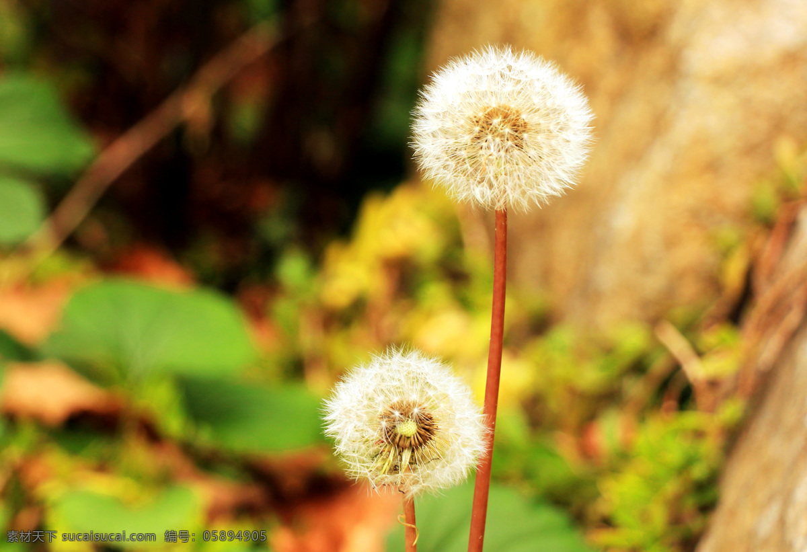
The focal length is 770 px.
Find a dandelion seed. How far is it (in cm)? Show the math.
Location: (501, 129)
Edges: (414, 121), (590, 137)
Size in pixels = √((590 - 414)² + (137 - 121)²) = 177 px
Real size ≈ 4.3 cm
Distance = focal length · real size / size in pixels = 770 · 4.3 / 177 = 18.7 cm
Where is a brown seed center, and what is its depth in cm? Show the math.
Location: (404, 423)
Edges: (380, 418), (434, 431)
Size in pixels = √((434 - 380)² + (431 - 418)²) = 56 px
Real size ≈ 1.3 cm
Distance = focal length · real size / size in pixels = 770 · 1.3 / 56 = 17.9 cm
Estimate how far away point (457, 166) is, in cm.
18.8
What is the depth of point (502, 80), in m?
0.19
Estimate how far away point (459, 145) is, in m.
0.19
